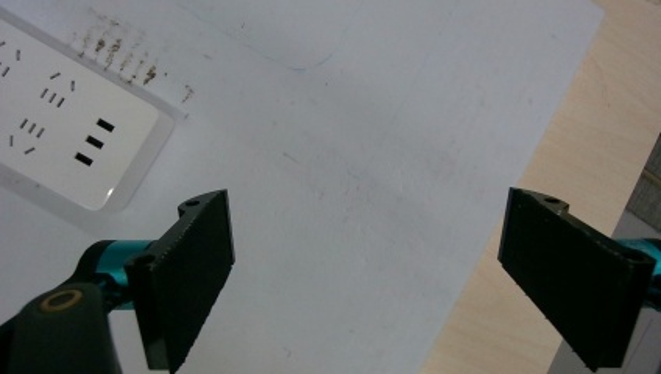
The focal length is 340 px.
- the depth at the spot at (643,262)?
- The depth is 6.2 cm.
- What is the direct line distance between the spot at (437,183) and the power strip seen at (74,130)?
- About 27.6 cm, straight-line.
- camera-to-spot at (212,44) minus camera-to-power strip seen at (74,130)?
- 3.9 cm more distance.
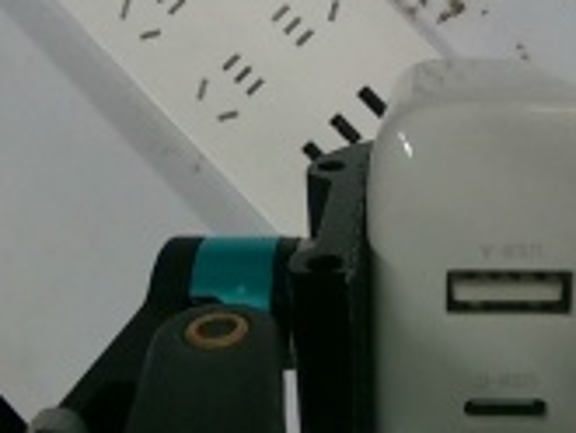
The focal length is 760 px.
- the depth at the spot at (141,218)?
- The depth is 31.5 cm.
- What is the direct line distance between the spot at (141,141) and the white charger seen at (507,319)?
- About 24.8 cm, straight-line.
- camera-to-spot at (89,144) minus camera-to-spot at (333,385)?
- 23.6 cm more distance.
